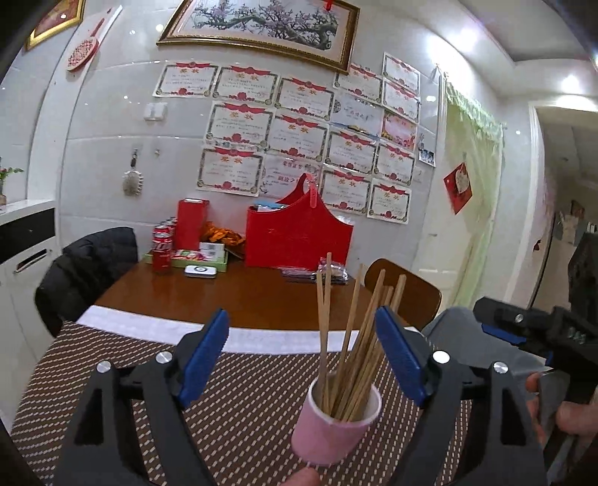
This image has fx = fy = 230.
The estimated depth of the spot at [383, 244] from the camera is 48.0 inches.
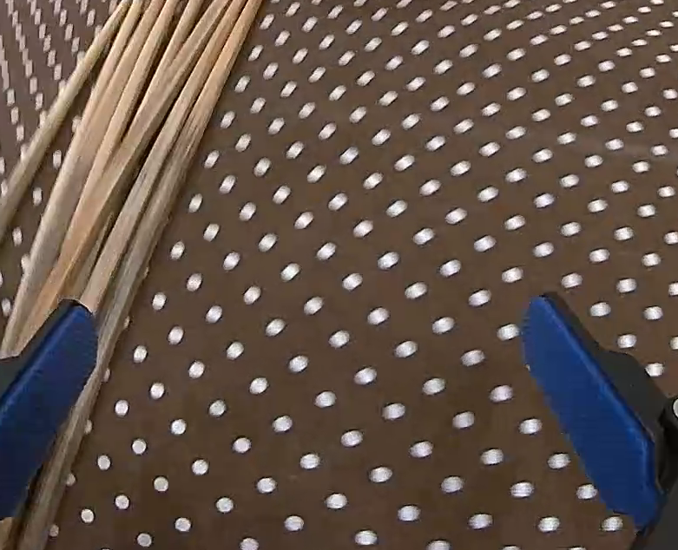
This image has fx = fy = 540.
The estimated depth of the spot at [470, 487] from the camera is 4.8 inches.
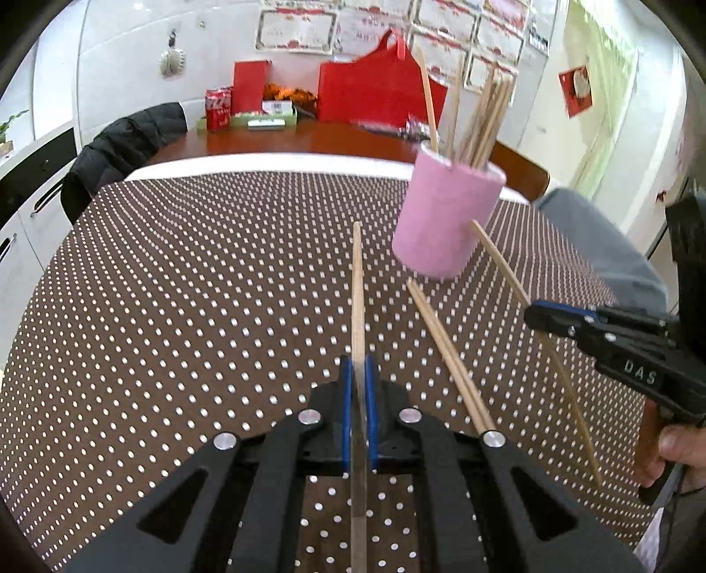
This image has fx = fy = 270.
The estimated depth of the spot at [224, 246] from the camera is 9.1 inches.
